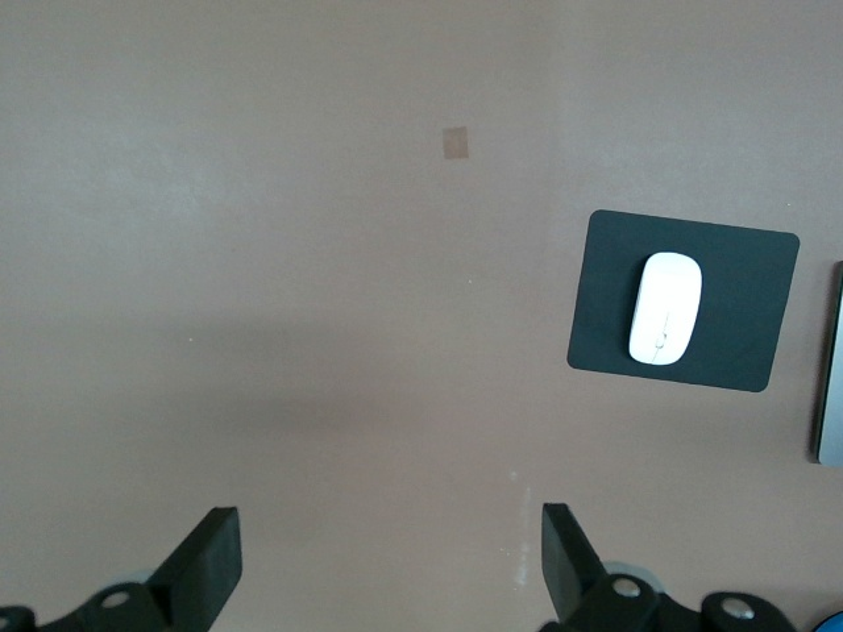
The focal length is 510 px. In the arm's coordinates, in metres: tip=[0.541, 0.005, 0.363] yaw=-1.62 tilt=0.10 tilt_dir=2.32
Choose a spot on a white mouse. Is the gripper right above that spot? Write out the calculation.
White mouse: at (672, 279)
Where the gripper would land: (440, 325)
Error right in the picture ≈ 0.225 m
Error up in the picture ≈ 0.047 m
Picture right, in the arm's axes = (cos(yaw), sin(yaw)) = (cos(-1.62), sin(-1.62)) = (-0.049, -0.999)
Picture up, in the arm's axes = (-sin(yaw), cos(yaw)) = (0.999, -0.049)
Move = error right × picture right + error up × picture up = 0.225 × (-0.049, -0.999) + 0.047 × (0.999, -0.049) = (0.036, -0.227) m
Goal = tip + move = (0.541, 0.005) + (0.036, -0.227) = (0.577, -0.222) m
Distance to move = √(0.036² + (-0.227)²) = 0.230 m
Lined up (within 0.02 m)? 0.230 ≥ 0.02, so no
